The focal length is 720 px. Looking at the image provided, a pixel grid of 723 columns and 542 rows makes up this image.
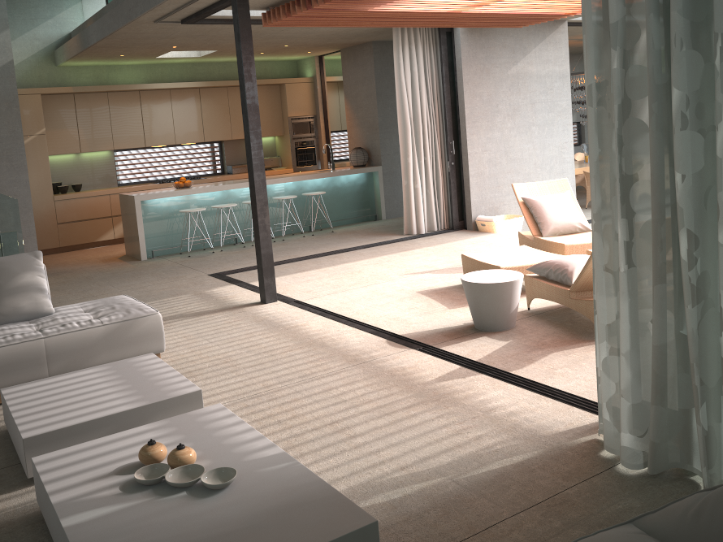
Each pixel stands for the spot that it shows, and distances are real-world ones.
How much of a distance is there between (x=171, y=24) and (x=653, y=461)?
280 inches

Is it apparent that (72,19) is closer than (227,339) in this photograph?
No

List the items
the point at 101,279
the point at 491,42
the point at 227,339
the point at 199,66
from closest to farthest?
the point at 227,339
the point at 101,279
the point at 491,42
the point at 199,66

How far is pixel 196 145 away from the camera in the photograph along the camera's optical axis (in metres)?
13.0

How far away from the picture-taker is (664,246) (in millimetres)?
2942

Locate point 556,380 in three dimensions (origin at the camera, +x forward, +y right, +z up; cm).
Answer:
(442, 117, -65)

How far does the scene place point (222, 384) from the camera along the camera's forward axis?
476cm

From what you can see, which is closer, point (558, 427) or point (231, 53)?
point (558, 427)

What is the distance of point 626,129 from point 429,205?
723 centimetres

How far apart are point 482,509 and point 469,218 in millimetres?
7481

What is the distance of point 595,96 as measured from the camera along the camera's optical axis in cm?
307

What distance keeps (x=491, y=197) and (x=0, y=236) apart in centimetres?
668

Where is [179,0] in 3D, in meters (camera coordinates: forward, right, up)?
(6.75, -1.77, 2.63)

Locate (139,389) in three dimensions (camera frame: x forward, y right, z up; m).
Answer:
(4.05, -1.23, -0.65)

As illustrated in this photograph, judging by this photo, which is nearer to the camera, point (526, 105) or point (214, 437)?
point (214, 437)

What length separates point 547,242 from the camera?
7.45 meters

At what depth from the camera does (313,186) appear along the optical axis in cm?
1139

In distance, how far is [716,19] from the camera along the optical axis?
2.58 m

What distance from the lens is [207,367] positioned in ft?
16.8

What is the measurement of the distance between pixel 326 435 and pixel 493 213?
7.08 metres

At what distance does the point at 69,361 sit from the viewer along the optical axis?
4.86m

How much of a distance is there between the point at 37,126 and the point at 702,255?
10355 mm

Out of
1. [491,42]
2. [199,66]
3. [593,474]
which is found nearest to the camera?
[593,474]
